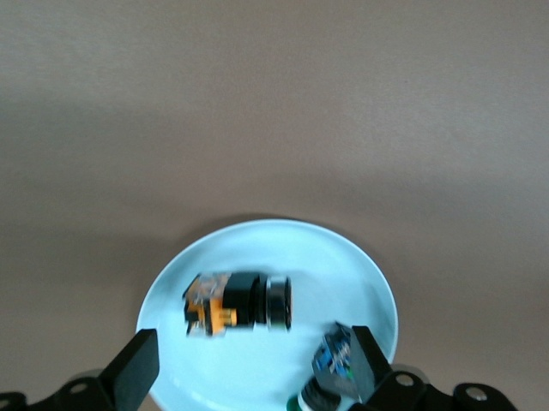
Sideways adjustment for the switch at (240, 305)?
Left: 1.2 cm
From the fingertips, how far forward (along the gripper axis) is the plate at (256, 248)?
About 7.1 cm
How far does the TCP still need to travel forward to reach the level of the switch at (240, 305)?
About 3.8 cm
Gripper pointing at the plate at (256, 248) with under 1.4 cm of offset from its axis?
No
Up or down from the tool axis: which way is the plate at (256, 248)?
Up
